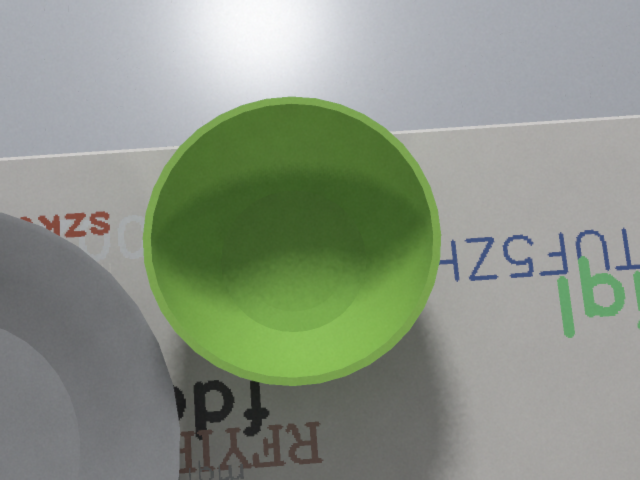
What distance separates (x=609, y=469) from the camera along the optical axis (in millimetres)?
412

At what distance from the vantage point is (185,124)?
139.4 cm

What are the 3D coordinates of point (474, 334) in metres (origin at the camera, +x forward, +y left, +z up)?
(0.424, -0.063, -0.038)

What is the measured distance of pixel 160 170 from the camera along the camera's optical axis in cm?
44.0

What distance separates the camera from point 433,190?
17.28 inches

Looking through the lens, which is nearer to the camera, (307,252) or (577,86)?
(307,252)

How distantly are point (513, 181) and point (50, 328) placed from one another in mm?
200

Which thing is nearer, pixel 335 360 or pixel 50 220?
pixel 335 360

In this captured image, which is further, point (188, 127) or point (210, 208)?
point (188, 127)

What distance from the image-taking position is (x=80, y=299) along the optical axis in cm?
40.9

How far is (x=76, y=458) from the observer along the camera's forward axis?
40.7 centimetres

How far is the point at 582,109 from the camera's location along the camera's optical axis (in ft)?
4.606

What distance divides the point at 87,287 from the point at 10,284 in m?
0.034

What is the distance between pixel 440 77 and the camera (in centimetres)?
141.3

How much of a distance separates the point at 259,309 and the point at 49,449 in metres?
0.098

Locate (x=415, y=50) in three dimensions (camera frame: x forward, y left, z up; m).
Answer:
(1.423, -0.130, 0.258)

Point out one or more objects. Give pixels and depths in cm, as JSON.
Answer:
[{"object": "bowl", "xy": [292, 241], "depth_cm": 42.9}]

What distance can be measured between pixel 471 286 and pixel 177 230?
0.400ft
